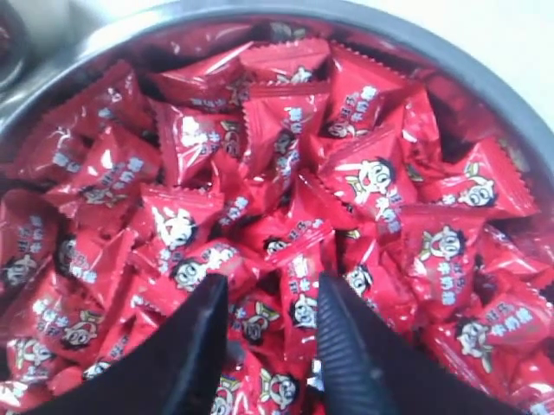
[INFO] pixel (358,157) depth estimate: 15 cm.
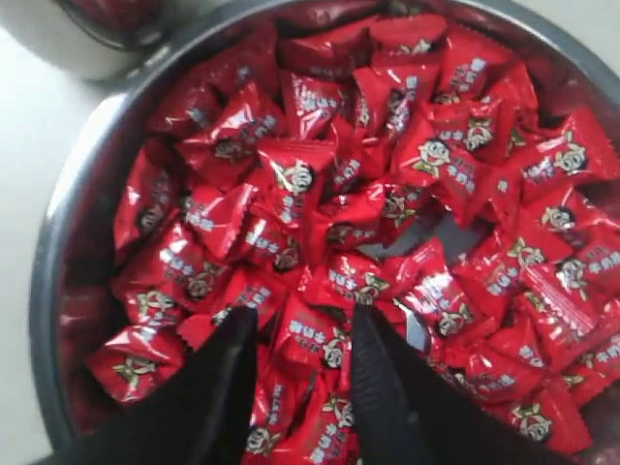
[INFO] pixel (207,71) depth estimate: 17 cm.
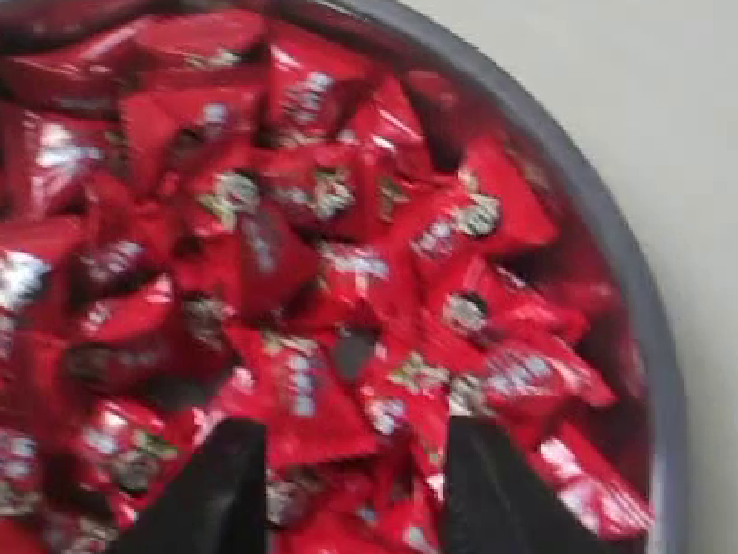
[INFO] pixel (662,26) depth estimate: 26 cm.
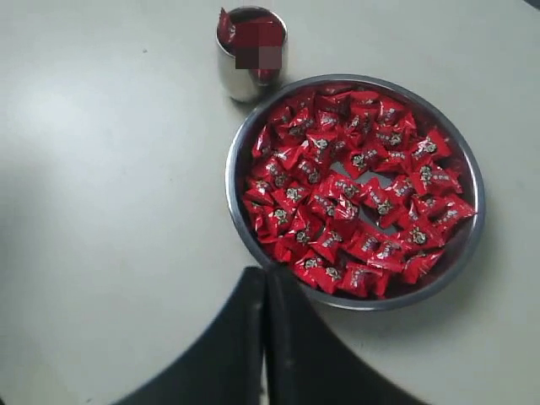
[INFO] pixel (309,287) depth estimate: 35 cm.
